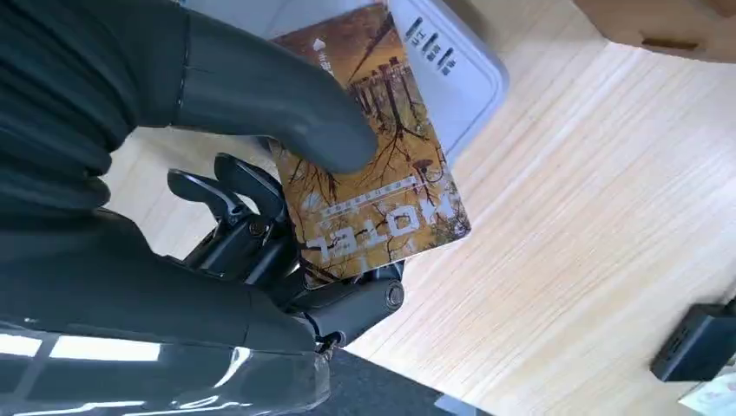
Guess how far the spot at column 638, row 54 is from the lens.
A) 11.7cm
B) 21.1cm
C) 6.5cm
B
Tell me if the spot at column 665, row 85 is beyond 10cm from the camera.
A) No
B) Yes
B
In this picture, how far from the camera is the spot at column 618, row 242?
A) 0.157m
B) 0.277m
B
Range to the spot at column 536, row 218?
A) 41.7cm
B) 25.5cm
B
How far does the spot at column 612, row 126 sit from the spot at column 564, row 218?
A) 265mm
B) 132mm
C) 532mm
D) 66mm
D
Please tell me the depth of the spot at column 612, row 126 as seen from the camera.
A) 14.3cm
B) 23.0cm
B
